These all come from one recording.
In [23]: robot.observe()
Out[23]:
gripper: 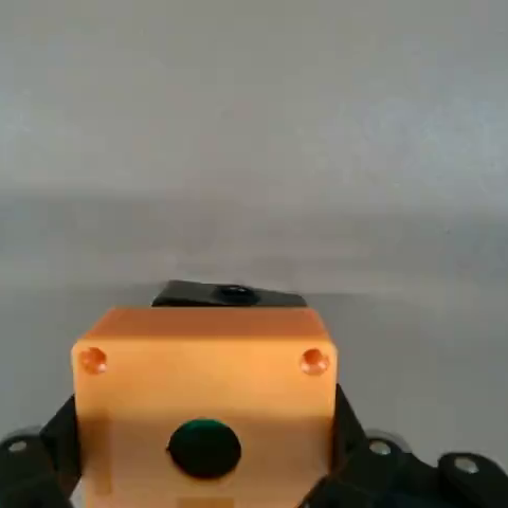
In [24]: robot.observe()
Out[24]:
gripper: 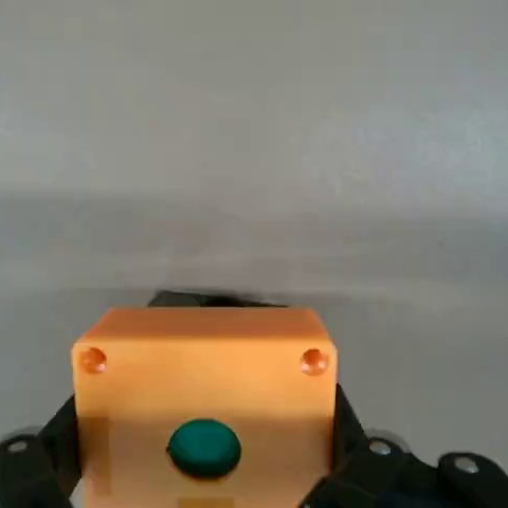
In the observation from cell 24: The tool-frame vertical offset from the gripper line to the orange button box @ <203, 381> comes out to 2.1 centimetres up.
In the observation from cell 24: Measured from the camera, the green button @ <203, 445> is 12.0 centimetres away.
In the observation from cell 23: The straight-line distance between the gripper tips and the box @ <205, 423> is 3.7 centimetres.
